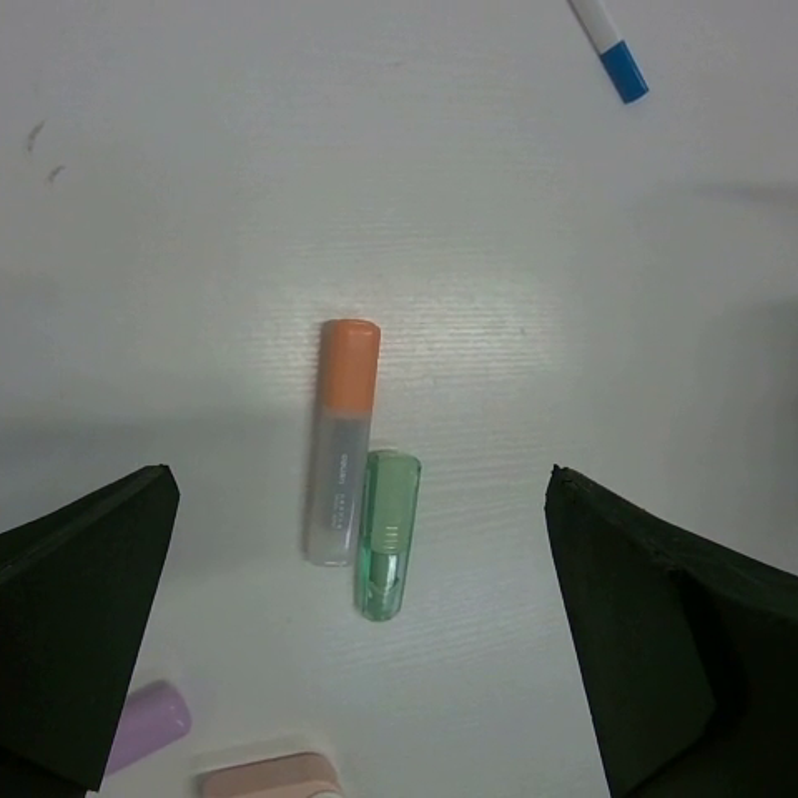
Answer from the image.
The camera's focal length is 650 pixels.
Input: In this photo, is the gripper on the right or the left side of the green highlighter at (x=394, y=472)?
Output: left
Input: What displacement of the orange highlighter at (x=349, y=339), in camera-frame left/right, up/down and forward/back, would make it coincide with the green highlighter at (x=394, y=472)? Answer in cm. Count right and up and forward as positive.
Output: [2.1, -6.3, 1.7]
